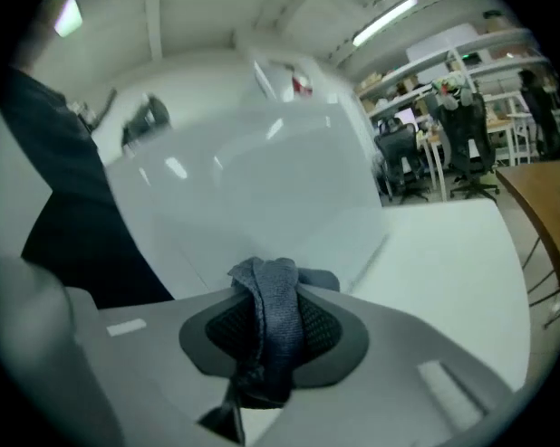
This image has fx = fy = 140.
How much is the distance from the point at <391, 158> to the point at <367, 123> in meters? A rough figure will do. Tell me briefly. Roughly 0.9 meters in a straight line.
Please report the distance between the lens and the point at <367, 123>. In meters, please. A rough figure will do. Tell me briefly. Approximately 1.5 meters.
distance from camera to the point at <391, 158> in meters? A rough figure will do. Tell me briefly. Depth: 1.1 meters.
Give an estimate of the distance between the point at <395, 178> and the point at <368, 127>. In meters, please. A rough figure will do. Tell me briefly. approx 1.0 meters
